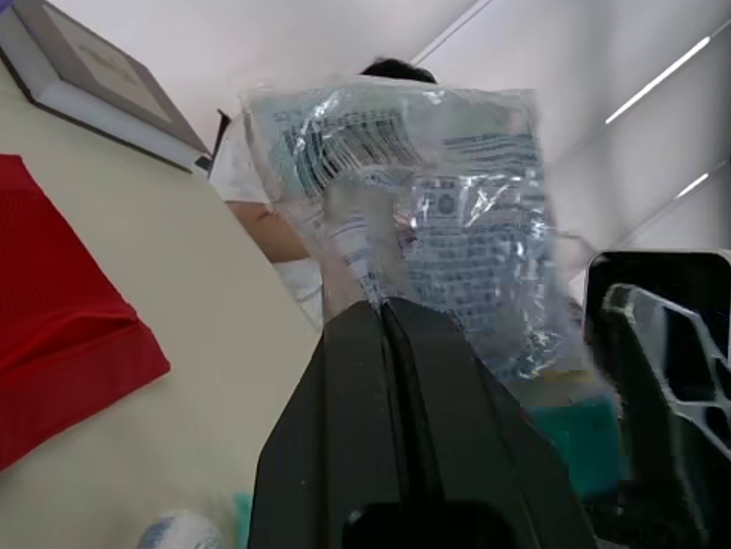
Give me the depth of point (66, 295). 32.8cm.
What distance is point (133, 86) from the camera at? 69.6cm.
whether point (638, 346) is farther from the viewer than point (5, 233) No.
Point (638, 346) from point (516, 239), distance? 3.4cm.
How far does point (516, 239) lie from the point of view of this shot? 12.8cm.
